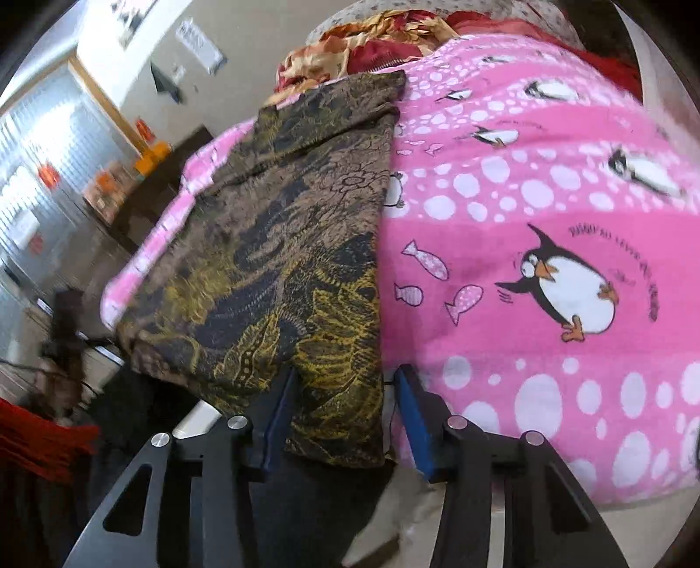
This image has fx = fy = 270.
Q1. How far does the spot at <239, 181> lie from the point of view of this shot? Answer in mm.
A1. 379 millimeters

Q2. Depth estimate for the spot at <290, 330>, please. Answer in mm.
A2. 128 millimeters

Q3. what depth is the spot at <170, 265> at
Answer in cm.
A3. 34.5 centimeters

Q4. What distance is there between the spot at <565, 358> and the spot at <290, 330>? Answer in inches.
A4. 4.8 inches

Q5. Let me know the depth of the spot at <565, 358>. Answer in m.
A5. 0.073 meters

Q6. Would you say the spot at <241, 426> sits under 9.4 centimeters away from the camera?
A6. yes

